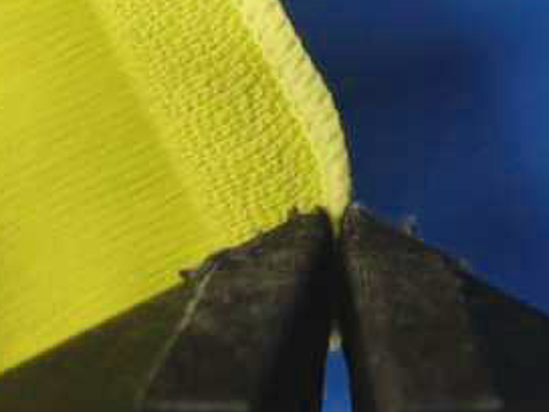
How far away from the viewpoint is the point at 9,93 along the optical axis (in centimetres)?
19.2

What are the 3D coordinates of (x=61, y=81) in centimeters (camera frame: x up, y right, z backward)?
(1.8, -3.1, -19.1)

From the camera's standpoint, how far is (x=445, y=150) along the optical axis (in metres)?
0.205

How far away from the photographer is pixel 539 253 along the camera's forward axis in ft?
0.666

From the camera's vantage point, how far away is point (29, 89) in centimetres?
19.2

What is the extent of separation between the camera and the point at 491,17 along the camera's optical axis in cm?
21.1

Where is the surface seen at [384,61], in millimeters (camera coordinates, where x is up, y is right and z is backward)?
(23, 17, -207)

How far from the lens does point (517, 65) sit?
209 millimetres

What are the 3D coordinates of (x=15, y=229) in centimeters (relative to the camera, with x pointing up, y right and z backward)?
(-0.3, -3.7, -19.1)

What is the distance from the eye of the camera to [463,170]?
0.204 m

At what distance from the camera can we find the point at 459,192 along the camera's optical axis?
8.01 inches

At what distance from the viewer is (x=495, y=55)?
0.209m
